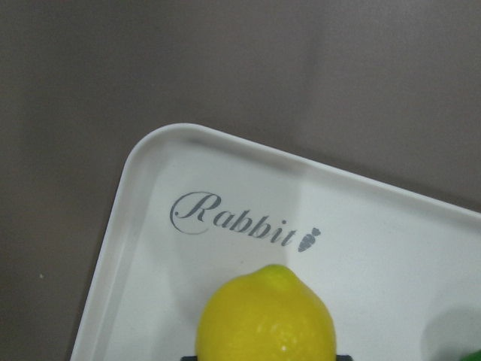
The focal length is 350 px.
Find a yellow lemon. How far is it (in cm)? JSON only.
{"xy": [264, 316], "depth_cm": 13.8}
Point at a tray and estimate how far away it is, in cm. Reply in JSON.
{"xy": [213, 206], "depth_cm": 20.6}
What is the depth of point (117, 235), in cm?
20.2
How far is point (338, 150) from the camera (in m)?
0.205
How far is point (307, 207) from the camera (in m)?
0.207
